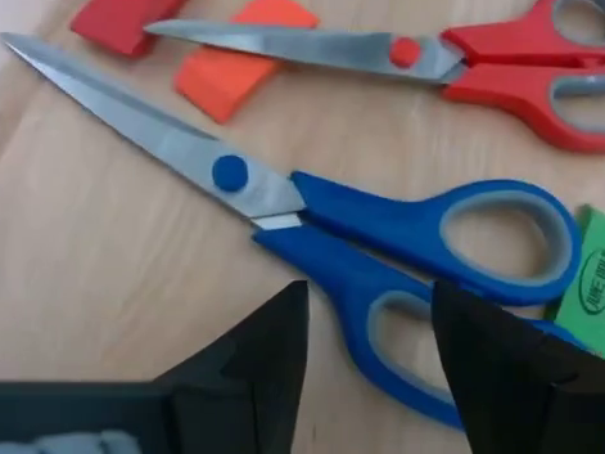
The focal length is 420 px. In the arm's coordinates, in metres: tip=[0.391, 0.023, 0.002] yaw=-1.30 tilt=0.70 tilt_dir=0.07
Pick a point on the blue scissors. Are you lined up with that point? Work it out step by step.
Blue scissors: at (355, 223)
Going straight down, the gripper lands at: (367, 297)
Error right in the image ≈ -0.003 m
Error up in the image ≈ 0.020 m
Image right, in the arm's axes = (cos(yaw), sin(yaw)) = (cos(-1.30), sin(-1.30)) = (0.267, -0.964)
Image up, in the arm's axes = (-sin(yaw), cos(yaw)) = (0.964, 0.267)
Move = error right × image right + error up × image up = -0.003 × (0.267, -0.964) + 0.020 × (0.964, 0.267) = (0.018, 0.008) m
New position = tip + move = (0.391, 0.023) + (0.018, 0.008) = (0.409, 0.031) m
Length of the move = √(0.018² + 0.008²) = 0.01970 m
Lined up (within 0.02 m)? 0.01970 < 0.02, so yes
